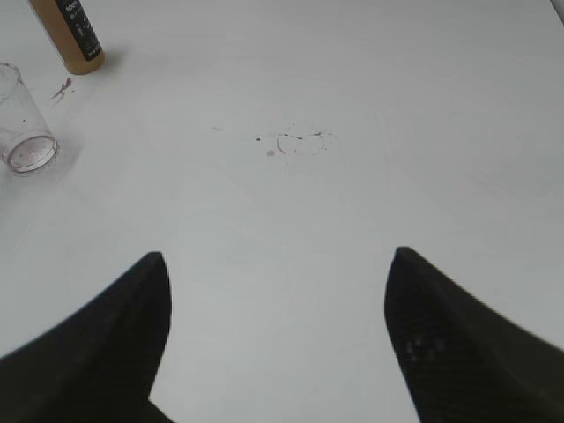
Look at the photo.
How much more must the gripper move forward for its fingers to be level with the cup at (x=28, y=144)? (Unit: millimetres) Roughly 320 mm
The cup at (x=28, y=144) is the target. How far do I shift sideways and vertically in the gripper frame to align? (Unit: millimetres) 242 mm to the left, then 60 mm down
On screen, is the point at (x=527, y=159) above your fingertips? Yes
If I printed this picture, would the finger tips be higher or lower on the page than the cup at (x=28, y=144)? Lower
